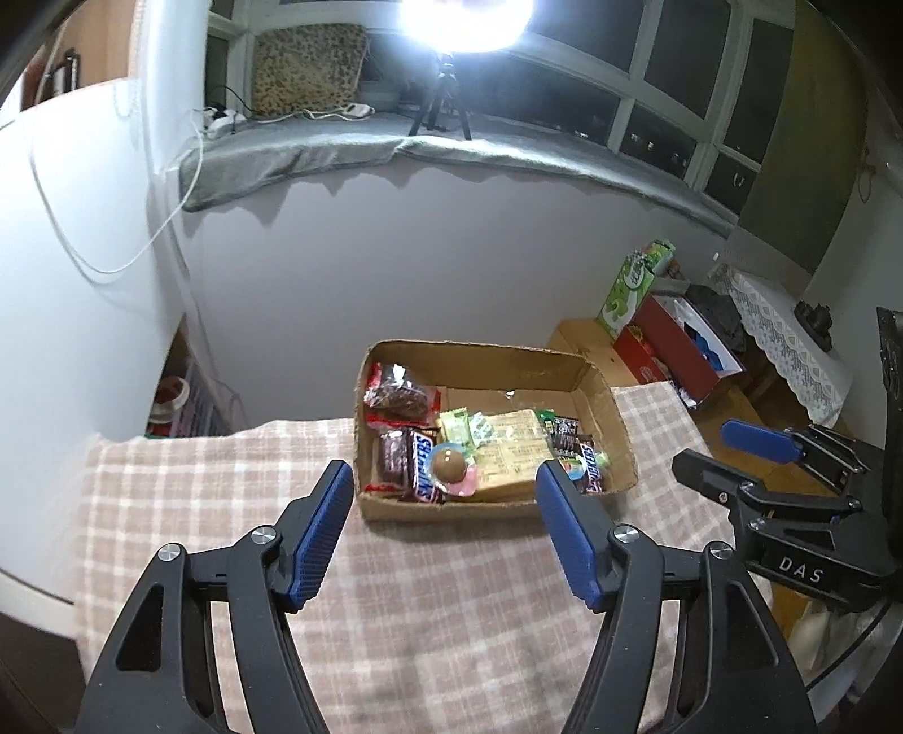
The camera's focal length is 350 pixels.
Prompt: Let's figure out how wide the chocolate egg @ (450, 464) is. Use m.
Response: 0.028 m

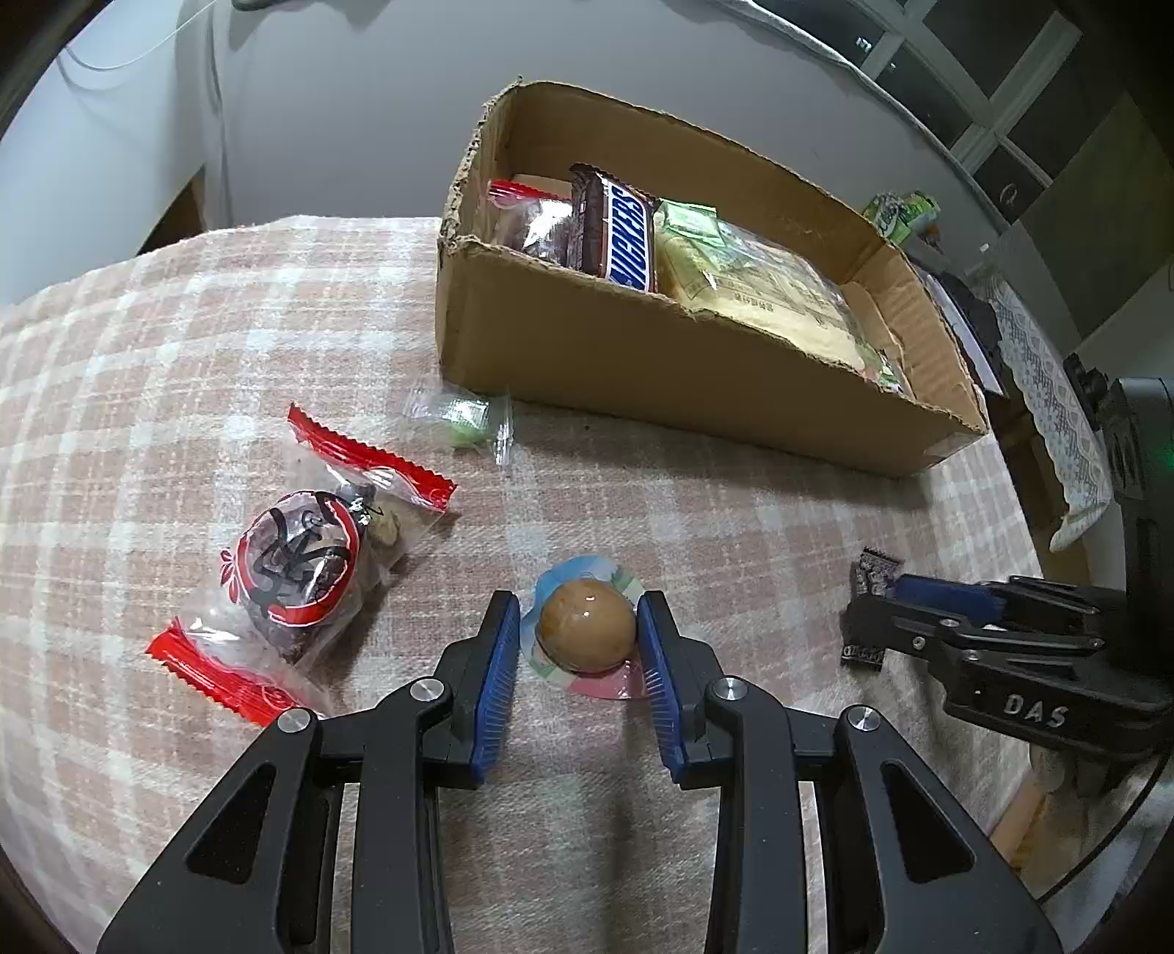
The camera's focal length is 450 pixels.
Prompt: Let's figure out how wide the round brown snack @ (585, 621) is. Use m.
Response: 0.028 m

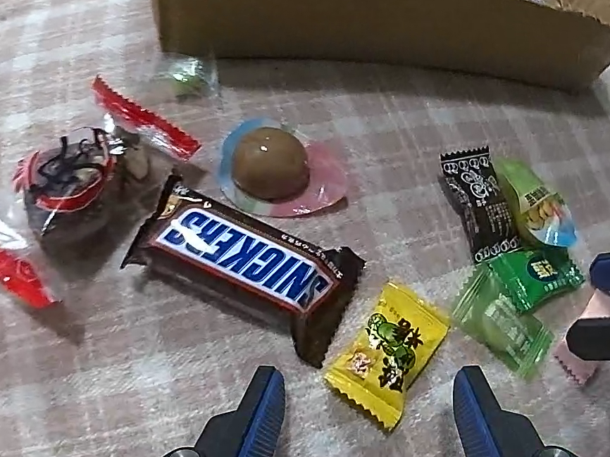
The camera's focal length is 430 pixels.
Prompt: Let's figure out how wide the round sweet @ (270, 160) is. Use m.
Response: 0.028 m

